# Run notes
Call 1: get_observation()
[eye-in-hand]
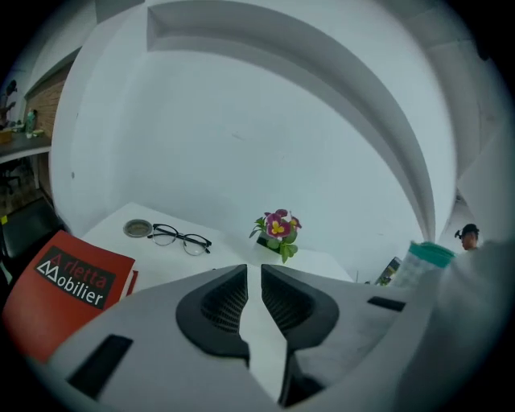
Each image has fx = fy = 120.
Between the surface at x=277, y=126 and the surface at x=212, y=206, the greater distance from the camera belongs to the surface at x=212, y=206.
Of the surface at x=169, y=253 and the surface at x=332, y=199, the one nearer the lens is the surface at x=169, y=253.
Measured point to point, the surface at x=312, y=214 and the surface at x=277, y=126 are 383 millimeters apart.
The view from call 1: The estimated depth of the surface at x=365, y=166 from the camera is 453 millimeters.
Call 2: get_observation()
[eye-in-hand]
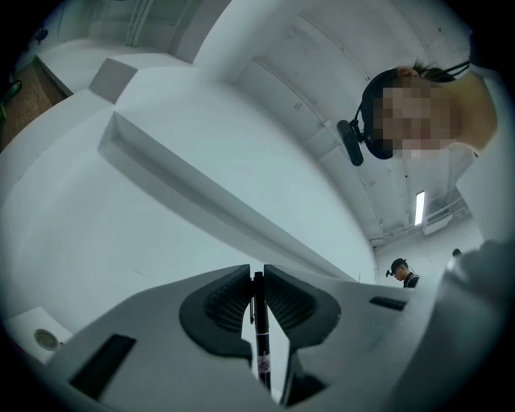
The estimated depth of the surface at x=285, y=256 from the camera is 774 millimeters.
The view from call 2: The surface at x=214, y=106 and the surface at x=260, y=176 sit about 672 millimeters from each other.
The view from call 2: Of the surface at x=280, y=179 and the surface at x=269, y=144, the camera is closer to the surface at x=280, y=179.
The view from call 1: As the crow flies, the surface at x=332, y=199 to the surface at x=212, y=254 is 519 millimeters.
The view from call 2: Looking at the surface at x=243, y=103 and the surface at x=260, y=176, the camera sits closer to the surface at x=260, y=176.
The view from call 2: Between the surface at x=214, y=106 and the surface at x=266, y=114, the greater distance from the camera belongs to the surface at x=266, y=114.
